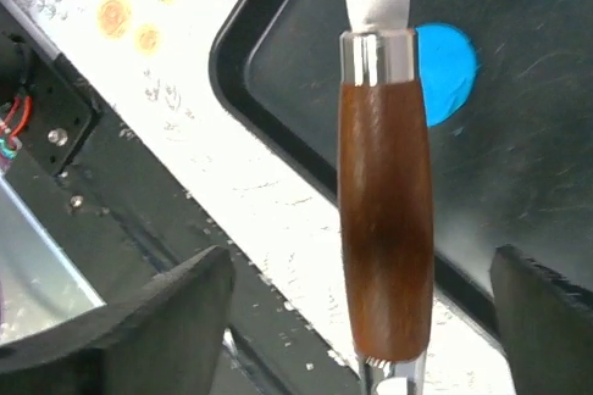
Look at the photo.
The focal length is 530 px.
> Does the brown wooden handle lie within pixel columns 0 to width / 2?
no
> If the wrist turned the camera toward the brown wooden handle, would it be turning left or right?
right
